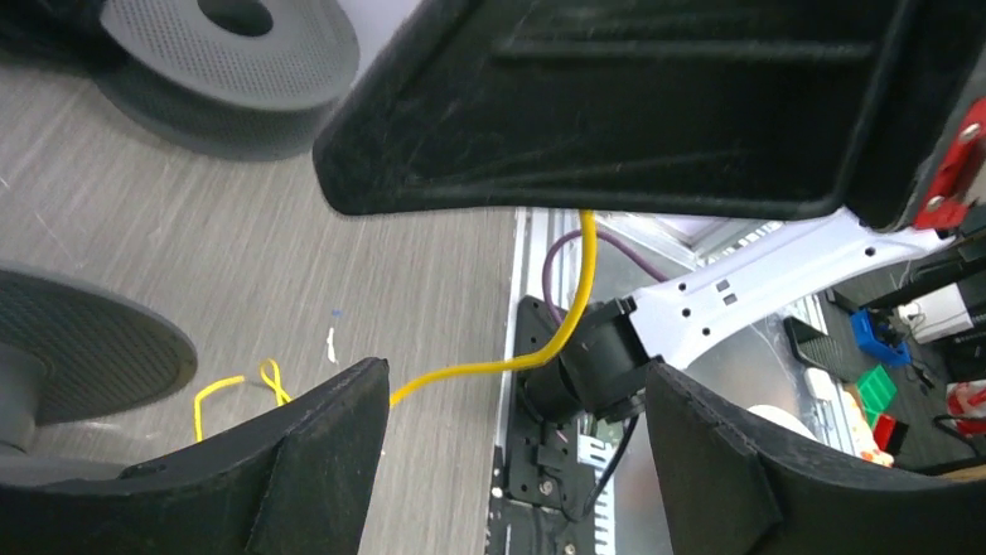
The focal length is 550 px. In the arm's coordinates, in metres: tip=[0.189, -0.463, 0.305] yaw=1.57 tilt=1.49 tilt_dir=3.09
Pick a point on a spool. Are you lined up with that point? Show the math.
Spool: at (78, 347)
Going straight down, the gripper lands at: (295, 546)
Error right in the picture ≈ -0.125 m
Error up in the picture ≈ 0.040 m
Picture right, in the arm's axes = (cos(yaw), sin(yaw)) = (cos(1.57), sin(1.57)) = (0.001, 1.000)
Picture up, in the arm's axes = (-sin(yaw), cos(yaw)) = (-1.000, 0.001)
Move = error right · picture right + error up · picture up = -0.125 · (0.001, 1.000) + 0.040 · (-1.000, 0.001) = (-0.040, -0.125) m
Goal = tip + move = (0.189, -0.463) + (-0.040, -0.125) = (0.149, -0.588) m
Length of the move = √((-0.040)² + (-0.125)²) = 0.131 m
Lined up (within 0.02 m)? 0.131 ≥ 0.02, so no
